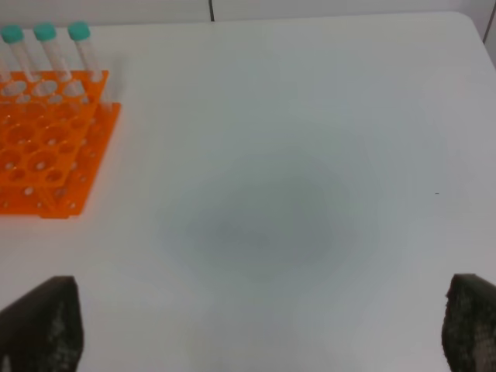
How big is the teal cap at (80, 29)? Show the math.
Real size ≈ 2.0 cm
Edges: (69, 34), (88, 27)
Size in pixels = √((88 - 69)² + (34 - 27)²) = 20 px
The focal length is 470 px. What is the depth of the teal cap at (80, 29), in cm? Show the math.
Depth = focal length × real size / size in pixels = 470 × 2.0 / 20 = 47.0 cm
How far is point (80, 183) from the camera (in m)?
0.477
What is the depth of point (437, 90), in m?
0.558
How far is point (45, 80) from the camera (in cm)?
52.1
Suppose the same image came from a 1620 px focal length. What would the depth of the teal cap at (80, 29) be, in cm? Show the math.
Depth = focal length × real size / size in pixels = 1620 × 2.0 / 20 = 162.0 cm
